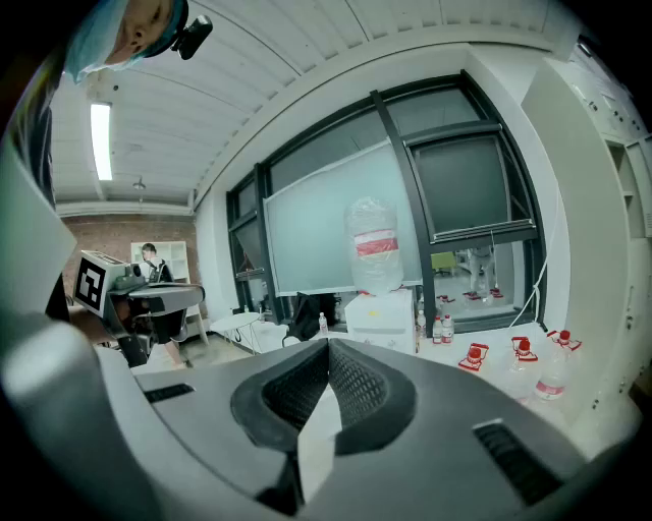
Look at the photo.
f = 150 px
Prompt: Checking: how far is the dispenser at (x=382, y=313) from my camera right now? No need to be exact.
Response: Approximately 0.6m

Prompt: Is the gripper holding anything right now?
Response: No, there's no object held between the gripper's fingers.

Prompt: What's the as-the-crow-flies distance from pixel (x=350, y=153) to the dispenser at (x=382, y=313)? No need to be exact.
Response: Approximately 1.6m

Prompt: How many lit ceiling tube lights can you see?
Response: There is one lit tube light on the ceiling.

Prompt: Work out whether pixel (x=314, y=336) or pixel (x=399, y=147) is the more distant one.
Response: Pixel (x=314, y=336)

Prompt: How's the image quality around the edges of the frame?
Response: Dark vignetting with strong fisheye distortion.

